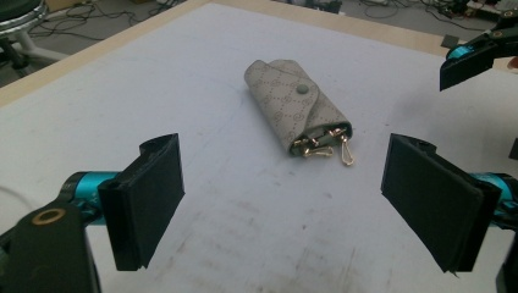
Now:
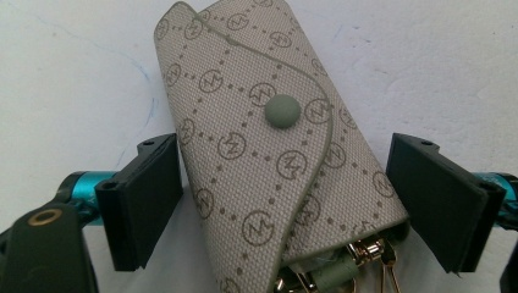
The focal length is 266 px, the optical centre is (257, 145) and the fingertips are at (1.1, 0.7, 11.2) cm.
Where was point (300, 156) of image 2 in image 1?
[309, 99]
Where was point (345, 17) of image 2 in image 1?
[324, 72]
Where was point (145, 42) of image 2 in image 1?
[236, 78]
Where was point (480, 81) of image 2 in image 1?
[383, 94]
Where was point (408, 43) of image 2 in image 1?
[353, 81]
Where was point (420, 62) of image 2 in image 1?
[359, 88]
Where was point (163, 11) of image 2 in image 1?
[248, 64]
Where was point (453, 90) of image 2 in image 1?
[372, 98]
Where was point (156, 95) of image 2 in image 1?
[243, 97]
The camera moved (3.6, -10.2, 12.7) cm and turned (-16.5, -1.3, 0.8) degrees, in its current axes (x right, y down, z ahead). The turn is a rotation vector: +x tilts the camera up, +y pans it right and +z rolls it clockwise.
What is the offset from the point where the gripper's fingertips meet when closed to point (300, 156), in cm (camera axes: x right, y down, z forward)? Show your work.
Same point in image 1: (309, 99)
Lens distortion: small
Without the rotation = (309, 99) rotated by (16.5, 1.3, -0.8) degrees = (320, 12)
Shift in y = 12 − 156 = -144 px
Pixels from centre = 12 − 145 = -133 px
Depth = (focal length × move down − pixels from centre × move ahead) ÷ shift = (266 × (-10.2) − (-133) × 12.7) ÷ (-144) = (-2713.2 − (-1689.1)) ÷ (-144) = -1024.1 ÷ (-144) = 7.1 cm
Right of the camera = (x − centre x) × depth ÷ focal length = (300 − 257) × 7.1 ÷ 266 = 1.1 cm
Down from the camera = (y − centre y) × depth ÷ focal length = (156 − 145) × 7.1 ÷ 266 = 0.3 cm
From the fingertips = (right, down, depth) − fingertips = (1.1, 0.3, 7.1) − (1.1, 0.7, 11.2) = (0.0, -0.4, -4.1) cm
Between the fingers? maybe
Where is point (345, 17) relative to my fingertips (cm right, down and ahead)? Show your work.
Same point in image 1: (324, 72)
Lens distortion: small
Without the rotation = (324, 72) rotated by (16.5, 1.3, -0.8) degrees = (338, -22)
Shift in y = -22 − 17 = -39 px
Pixels from centre = -22 − 145 = -167 px
Depth = (focal length × move down − pixels from centre × move ahead) ÷ shift = (266 × (-10.2) − (-167) × 12.7) ÷ (-39) = (-2713.2 − (-2120.9)) ÷ (-39) = -592.3 ÷ (-39) = 15.2 cm
Right of the camera = (x − centre x) × depth ÷ focal length = (345 − 257) × 15.2 ÷ 266 = 5.0 cm
Down from the camera = (y − centre y) × depth ÷ focal length = (17 − 145) × 15.2 ÷ 266 = -7.3 cm
From the fingertips = (right, down, depth) − fingertips = (5.0, -7.3, 15.2) − (1.1, 0.7, 11.2) = (3.9, -8.0, 4.0) cm
Between the fingers? no
